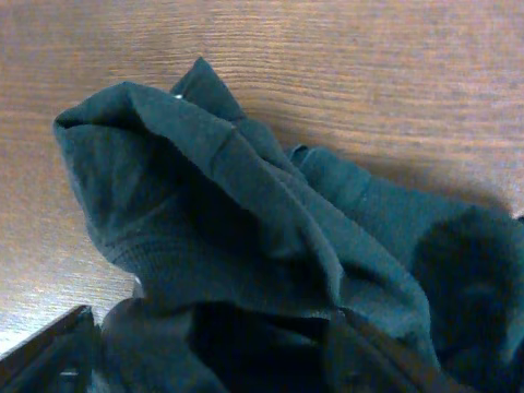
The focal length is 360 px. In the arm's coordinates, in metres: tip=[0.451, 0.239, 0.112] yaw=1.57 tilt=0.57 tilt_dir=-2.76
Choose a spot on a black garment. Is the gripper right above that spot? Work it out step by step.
Black garment: pixel (265, 239)
Where the gripper would land: (218, 316)
Gap right in the image ~ 0.014 m
Gap up in the image ~ 0.022 m
Image right, in the arm's axes = (cos(yaw), sin(yaw)) = (cos(1.57), sin(1.57)) = (0.001, 1.000)
Image up, in the arm's axes = (-sin(yaw), cos(yaw)) = (-1.000, 0.001)
Move = gap right * image right + gap up * image up = 0.014 * (0.001, 1.000) + 0.022 * (-1.000, 0.001) = (-0.022, 0.014) m
Target = tip + move = (0.451, 0.239) + (-0.022, 0.014) = (0.429, 0.253) m
Length of the move = sqrt((-0.022)**2 + 0.014**2) = 0.026 m
Lined up (within 0.02 m)? 0.026 >= 0.02, so no
